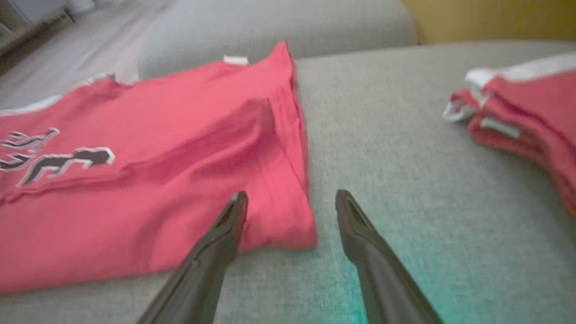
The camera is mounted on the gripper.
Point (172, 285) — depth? 6.3 centimetres
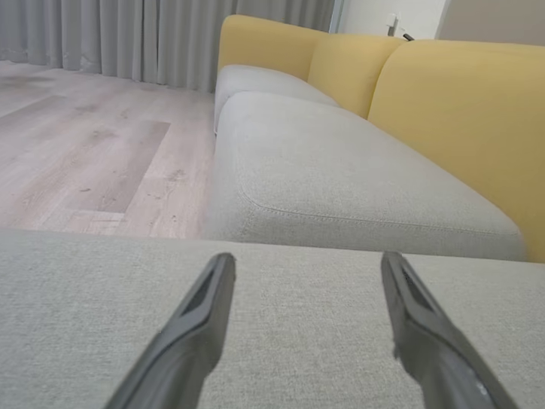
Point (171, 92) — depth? 310.9 centimetres
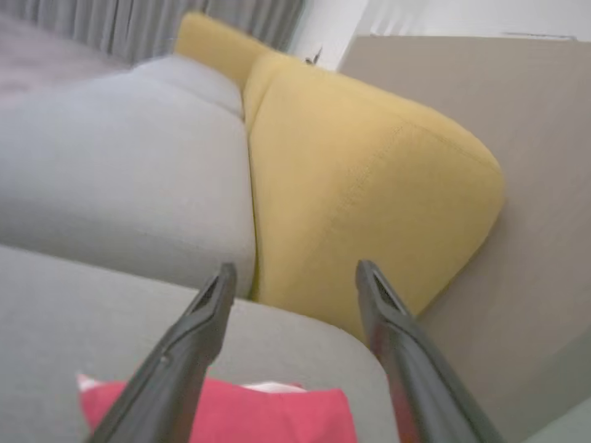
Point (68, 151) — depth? 52.0 centimetres
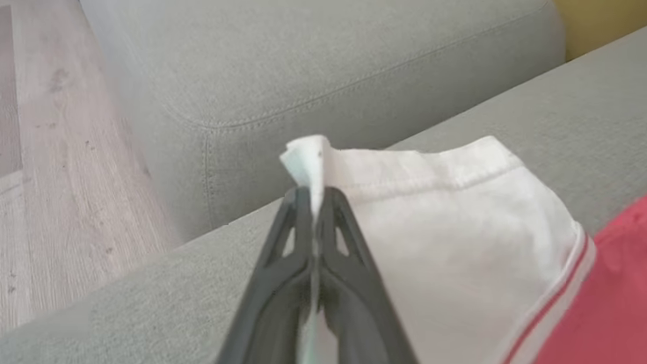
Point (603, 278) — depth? 20.2 centimetres
